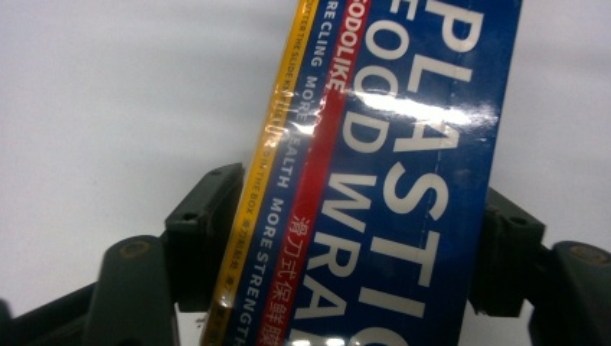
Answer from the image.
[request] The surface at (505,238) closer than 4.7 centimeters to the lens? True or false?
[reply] False
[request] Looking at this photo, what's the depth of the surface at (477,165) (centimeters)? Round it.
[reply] 7
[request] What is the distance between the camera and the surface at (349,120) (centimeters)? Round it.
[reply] 7
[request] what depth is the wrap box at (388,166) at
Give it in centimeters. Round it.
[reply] 7
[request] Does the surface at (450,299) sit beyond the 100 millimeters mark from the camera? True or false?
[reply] False
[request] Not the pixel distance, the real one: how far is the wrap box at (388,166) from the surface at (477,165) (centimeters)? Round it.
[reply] 2
